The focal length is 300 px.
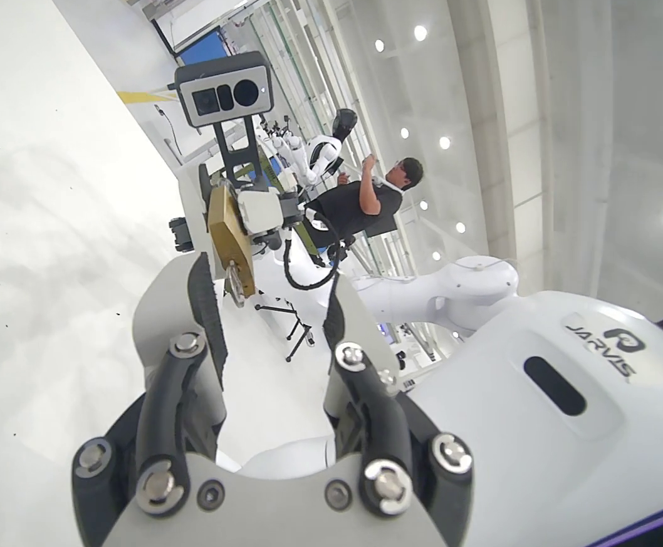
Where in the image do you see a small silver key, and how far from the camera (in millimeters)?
[235,276], 137 millimeters

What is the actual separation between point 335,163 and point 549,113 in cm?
253.5

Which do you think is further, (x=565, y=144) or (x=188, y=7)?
(x=188, y=7)

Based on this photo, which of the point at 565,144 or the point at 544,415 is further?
the point at 565,144

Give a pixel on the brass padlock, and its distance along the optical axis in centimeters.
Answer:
(225,226), 12.3 centimeters

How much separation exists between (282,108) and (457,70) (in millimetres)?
2981

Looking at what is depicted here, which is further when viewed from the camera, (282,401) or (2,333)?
(282,401)

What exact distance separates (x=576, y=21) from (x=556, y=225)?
2.21 metres

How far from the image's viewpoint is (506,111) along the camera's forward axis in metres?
3.53

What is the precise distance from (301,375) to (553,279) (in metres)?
3.75

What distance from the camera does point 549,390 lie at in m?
0.32

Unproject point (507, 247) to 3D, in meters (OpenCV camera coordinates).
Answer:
(2.567, -0.372, 4.741)

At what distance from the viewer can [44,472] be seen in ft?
0.44

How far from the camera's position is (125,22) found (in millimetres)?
3156

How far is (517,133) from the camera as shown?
3.67 metres

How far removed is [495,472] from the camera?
0.30 meters

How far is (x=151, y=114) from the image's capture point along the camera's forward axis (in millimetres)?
2637

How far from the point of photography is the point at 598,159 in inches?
123.34

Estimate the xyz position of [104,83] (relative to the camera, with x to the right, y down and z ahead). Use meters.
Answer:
(-0.389, -0.332, 0.459)
